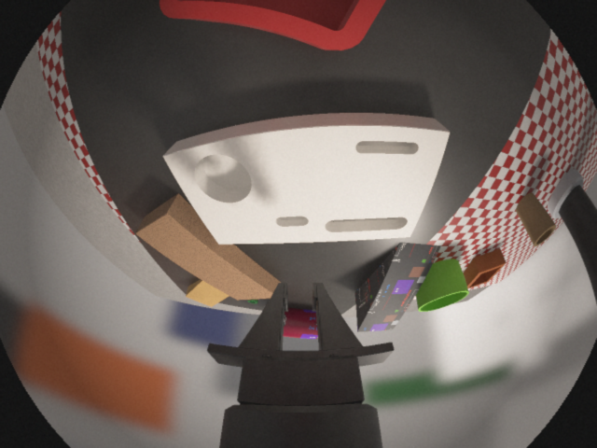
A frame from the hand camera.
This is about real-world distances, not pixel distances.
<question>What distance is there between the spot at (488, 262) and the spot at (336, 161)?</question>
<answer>Around 31.7 centimetres</answer>
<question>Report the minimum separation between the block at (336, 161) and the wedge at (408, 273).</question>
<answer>Around 3.8 centimetres</answer>
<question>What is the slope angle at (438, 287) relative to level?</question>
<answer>Around 90°</answer>
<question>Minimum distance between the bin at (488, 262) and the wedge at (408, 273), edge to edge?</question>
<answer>Around 10.5 centimetres</answer>
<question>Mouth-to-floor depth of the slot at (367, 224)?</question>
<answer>Around 1.1 centimetres</answer>
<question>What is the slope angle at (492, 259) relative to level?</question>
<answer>Around 90°</answer>
